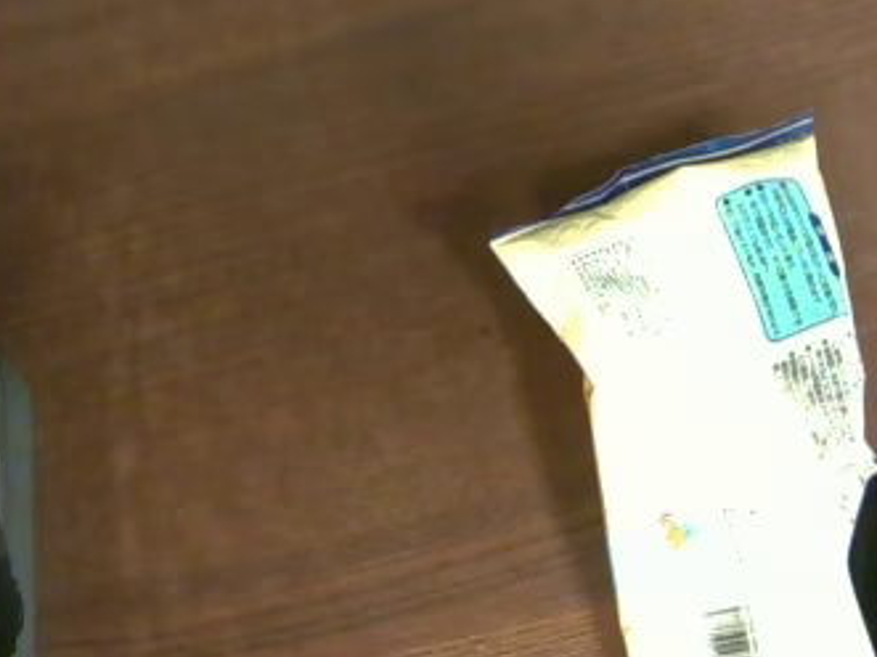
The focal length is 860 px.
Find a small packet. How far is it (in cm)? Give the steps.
Pixel: (676, 274)
Endpoints: (597, 460), (861, 402)
Size in pixels = sqrt((861 - 597)**2 + (460 - 402)**2) = 270 px
Actual size ~ 9.5 cm
Distance = focal length * actual size / size in pixels = 860 * 9.5 / 270 = 30.3 cm
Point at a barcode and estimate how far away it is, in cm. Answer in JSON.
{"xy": [729, 621], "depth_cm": 30.5}
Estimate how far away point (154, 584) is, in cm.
35.4
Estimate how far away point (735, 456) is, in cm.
31.1
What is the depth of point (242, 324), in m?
0.387
